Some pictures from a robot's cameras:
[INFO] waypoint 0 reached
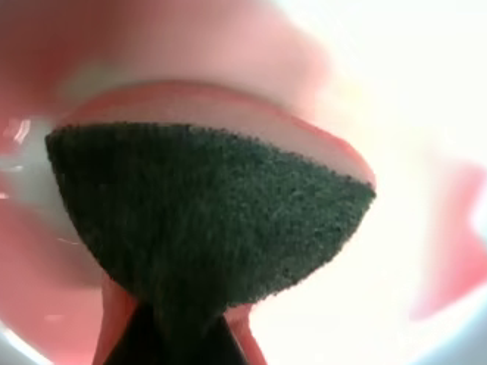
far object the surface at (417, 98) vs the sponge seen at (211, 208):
The surface at (417, 98)
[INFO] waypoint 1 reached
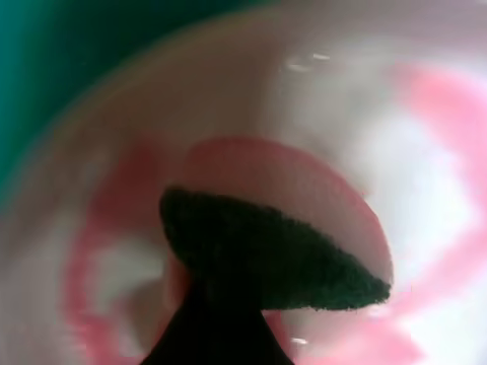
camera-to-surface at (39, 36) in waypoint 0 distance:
8.5 centimetres
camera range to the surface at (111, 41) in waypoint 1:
8.0 centimetres
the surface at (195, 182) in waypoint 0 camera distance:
8.1 centimetres
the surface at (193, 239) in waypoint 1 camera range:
8.6 centimetres
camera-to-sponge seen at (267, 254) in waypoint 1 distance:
8.6 centimetres
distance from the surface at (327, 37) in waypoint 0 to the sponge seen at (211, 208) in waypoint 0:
5.0 centimetres
